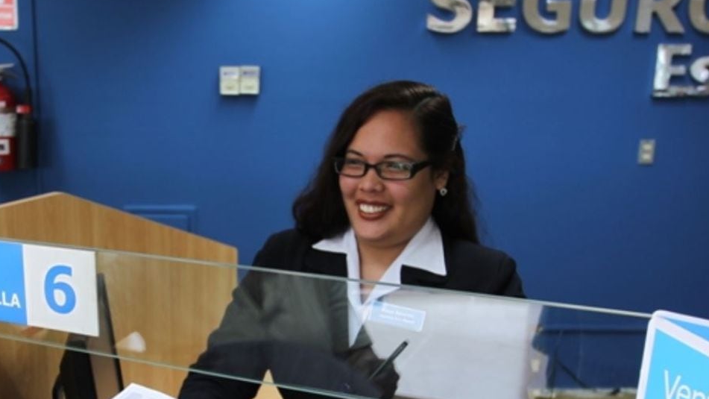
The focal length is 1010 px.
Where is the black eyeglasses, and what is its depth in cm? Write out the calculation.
Position in the image: (379, 167)
Edges: (332, 165), (429, 165)
Size in pixels = 429 - 332 = 97 px
True size: about 12.7 cm
Distance from the camera = focal length * true size / size in pixels = 1010 * 12.7 / 97 = 132.2 cm
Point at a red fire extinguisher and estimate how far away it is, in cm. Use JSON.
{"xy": [3, 111], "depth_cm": 341.5}
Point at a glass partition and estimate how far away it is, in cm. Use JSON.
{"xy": [373, 344], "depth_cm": 106.7}
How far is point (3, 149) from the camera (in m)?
3.442
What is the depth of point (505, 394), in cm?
101.3
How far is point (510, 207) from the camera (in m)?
3.219
